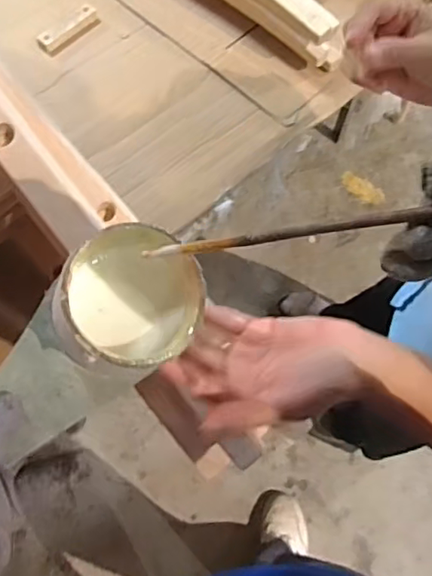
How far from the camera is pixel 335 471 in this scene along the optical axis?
1.345 meters

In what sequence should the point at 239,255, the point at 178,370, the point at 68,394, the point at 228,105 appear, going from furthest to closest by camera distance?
1. the point at 239,255
2. the point at 228,105
3. the point at 178,370
4. the point at 68,394

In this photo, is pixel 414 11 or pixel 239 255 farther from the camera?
pixel 239 255

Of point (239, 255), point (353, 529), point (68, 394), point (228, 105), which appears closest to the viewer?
point (68, 394)

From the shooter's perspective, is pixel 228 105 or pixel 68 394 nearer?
pixel 68 394

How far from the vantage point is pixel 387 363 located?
411mm

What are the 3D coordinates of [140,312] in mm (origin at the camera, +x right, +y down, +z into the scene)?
(-46, 12, 341)

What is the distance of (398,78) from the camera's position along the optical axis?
42.7cm

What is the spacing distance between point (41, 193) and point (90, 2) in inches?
25.02

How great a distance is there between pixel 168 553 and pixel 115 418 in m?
0.293

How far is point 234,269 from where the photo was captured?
1535 millimetres

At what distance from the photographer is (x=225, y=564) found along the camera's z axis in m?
1.294

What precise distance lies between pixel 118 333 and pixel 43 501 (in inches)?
43.30

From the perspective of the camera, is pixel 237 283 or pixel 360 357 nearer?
pixel 360 357

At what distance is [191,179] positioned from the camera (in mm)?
793

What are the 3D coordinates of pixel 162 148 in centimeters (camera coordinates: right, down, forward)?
(-7.9, -20.8, 79.6)

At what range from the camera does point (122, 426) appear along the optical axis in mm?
1365

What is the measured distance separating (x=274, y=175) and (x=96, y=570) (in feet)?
3.097

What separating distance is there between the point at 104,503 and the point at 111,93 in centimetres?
90.6

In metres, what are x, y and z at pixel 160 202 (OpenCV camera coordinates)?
(-0.079, -0.123, 0.770)

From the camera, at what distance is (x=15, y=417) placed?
31.3 cm

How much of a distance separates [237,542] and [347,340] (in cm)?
101.6

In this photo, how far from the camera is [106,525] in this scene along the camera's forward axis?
51.68 inches
